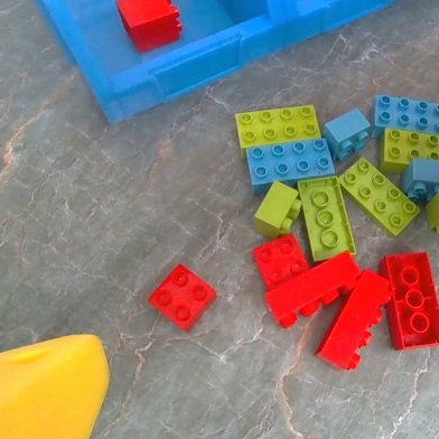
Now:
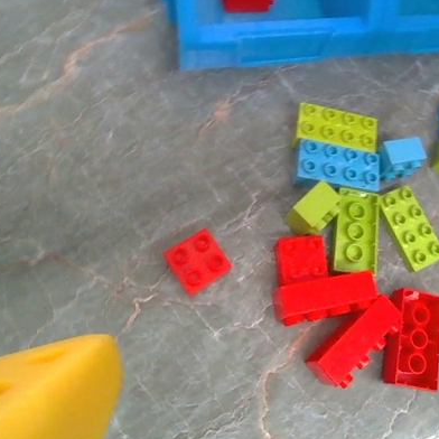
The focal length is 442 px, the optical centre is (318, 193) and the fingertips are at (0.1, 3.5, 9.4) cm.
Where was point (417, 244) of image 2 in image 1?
[389, 209]
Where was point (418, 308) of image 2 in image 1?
[406, 270]
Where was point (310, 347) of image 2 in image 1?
[316, 340]
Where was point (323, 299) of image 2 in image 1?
[310, 292]
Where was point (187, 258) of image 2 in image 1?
[171, 297]
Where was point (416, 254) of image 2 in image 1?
[391, 219]
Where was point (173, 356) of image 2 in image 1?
[188, 391]
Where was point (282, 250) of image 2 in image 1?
[259, 259]
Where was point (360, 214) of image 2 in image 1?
[324, 200]
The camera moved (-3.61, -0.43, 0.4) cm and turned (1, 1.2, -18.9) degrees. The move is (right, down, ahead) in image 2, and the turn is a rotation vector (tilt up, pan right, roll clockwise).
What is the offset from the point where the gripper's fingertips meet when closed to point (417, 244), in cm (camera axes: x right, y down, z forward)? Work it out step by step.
Match in image 1: (389, 209)
Lens distortion: small
With the camera's turn undone = (389, 209) rotated by (-1, -1.2, 18.9) degrees = (370, 237)
Shift in x = 370 - 417 = -47 px
Pixels from centre = 370 - 318 = 52 px
Depth = (focal length * move right - pixels from centre * move ahead) / shift = (442 * (-3.61) - 52 * 0.4) / (-47) = (-1595.62 - 20.8) / (-47) = -1616.42 / (-47) = 34.4 cm
Right of the camera = (x - centre x) * depth / focal length = (417 - 318) * 34.4 / 442 = 7.7 cm
Down from the camera = (y - centre y) * depth / focal length = (244 - 193) * 34.4 / 442 = 4.0 cm
Offset = (right, down, depth) - fingertips = (7.7, 4.0, 34.4) - (0.1, 3.5, 9.4) = (7.6, 0.5, 25.0) cm
Between the fingers? no
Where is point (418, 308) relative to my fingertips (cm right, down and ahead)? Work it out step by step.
Match in image 1: (406, 270)
Lens distortion: small
With the camera's turn undone = (406, 270) rotated by (-1, -1.2, 18.9) degrees = (366, 300)
Shift in x = 366 - 418 = -52 px
Pixels from centre = 366 - 318 = 48 px
Depth = (focal length * move right - pixels from centre * move ahead) / shift = (442 * (-3.61) - 48 * 0.4) / (-52) = (-1595.62 - 19.2) / (-52) = -1614.82 / (-52) = 31.1 cm
Right of the camera = (x - centre x) * depth / focal length = (418 - 318) * 31.1 / 442 = 7.0 cm
Down from the camera = (y - centre y) * depth / focal length = (308 - 193) * 31.1 / 442 = 8.1 cm
Offset = (right, down, depth) - fingertips = (7.0, 8.1, 31.1) - (0.1, 3.5, 9.4) = (6.9, 4.6, 21.7) cm
Between the fingers? no
